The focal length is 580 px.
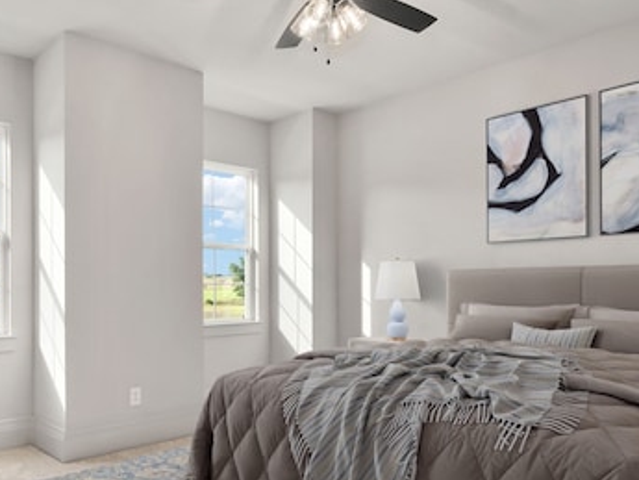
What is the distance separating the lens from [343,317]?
17.7 ft

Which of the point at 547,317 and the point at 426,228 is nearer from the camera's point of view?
the point at 547,317

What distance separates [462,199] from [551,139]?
760 millimetres

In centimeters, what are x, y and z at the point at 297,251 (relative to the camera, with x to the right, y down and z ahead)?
(-21, 11, 543)

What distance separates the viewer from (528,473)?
58.8 inches

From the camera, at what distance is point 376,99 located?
518cm

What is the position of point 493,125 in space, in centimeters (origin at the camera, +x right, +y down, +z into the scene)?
(125, -82, 441)

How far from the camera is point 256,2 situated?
11.3 ft

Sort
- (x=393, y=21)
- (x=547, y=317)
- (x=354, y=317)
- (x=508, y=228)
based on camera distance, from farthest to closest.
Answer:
(x=354, y=317), (x=508, y=228), (x=547, y=317), (x=393, y=21)

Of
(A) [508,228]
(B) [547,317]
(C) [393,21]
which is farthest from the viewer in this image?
(A) [508,228]

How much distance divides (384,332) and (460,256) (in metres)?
0.98

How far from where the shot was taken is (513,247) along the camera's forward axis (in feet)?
14.0

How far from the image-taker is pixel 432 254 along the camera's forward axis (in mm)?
4751

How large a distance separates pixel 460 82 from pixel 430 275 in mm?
1494

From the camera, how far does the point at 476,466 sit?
1.60 meters

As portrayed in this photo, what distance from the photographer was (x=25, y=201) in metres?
3.97

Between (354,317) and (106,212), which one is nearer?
(106,212)

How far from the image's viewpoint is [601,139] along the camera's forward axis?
12.8ft

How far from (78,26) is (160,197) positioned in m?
1.19

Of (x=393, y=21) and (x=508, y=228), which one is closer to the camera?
(x=393, y=21)

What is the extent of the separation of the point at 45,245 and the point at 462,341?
2758 mm

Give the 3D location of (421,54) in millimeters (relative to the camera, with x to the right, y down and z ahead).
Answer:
(697, -1271, 4229)

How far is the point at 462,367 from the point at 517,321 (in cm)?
147
